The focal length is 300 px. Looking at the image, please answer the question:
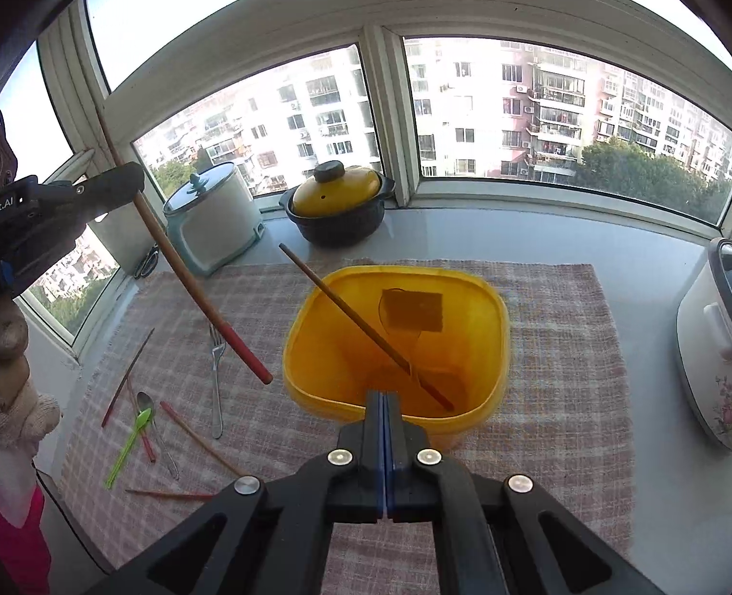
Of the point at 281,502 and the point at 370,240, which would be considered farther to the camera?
the point at 370,240

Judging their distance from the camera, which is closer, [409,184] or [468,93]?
[468,93]

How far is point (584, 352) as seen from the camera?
27.8cm

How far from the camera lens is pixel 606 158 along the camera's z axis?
1.258ft

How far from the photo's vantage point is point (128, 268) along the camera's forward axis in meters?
0.623

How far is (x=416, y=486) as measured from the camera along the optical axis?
0.219ft

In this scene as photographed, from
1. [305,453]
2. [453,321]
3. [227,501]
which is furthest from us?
[305,453]

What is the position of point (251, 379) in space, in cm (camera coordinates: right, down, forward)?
(-14.8, 10.3, 34.9)

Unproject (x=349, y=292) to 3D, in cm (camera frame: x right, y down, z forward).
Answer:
(-1.4, -0.4, 24.2)

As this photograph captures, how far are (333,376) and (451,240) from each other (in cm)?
30.4

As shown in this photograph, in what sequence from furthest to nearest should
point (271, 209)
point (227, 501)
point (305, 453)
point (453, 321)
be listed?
point (271, 209) → point (305, 453) → point (453, 321) → point (227, 501)

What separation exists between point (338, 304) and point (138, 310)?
0.573 meters

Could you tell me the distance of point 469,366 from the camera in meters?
0.266

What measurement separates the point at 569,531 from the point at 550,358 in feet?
0.970

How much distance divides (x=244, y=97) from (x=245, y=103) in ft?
0.049

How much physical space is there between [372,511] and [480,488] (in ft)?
0.097

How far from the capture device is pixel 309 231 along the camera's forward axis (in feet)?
1.511

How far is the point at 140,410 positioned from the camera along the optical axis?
33.8 centimetres

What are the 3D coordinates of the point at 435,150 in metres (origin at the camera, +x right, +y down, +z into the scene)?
(0.125, -0.275, 0.492)

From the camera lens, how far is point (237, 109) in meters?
0.474

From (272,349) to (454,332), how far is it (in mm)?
240

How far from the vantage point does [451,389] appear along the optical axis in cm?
28.8

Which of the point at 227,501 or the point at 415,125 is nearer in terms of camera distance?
the point at 227,501
